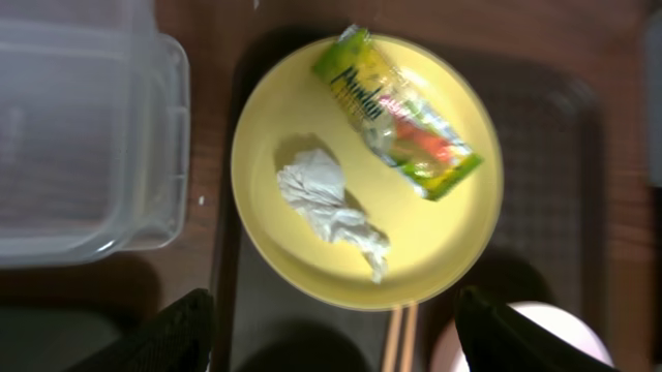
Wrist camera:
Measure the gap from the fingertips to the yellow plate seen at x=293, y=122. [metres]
0.16 m
